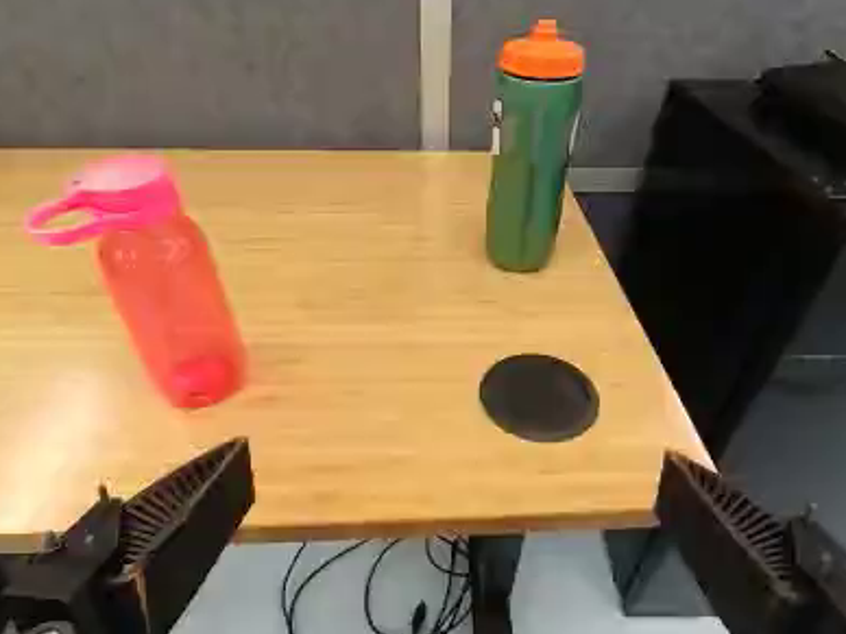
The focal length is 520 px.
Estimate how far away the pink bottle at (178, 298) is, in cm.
33.8
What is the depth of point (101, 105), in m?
0.746
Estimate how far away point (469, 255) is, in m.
0.568
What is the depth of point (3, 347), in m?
0.425
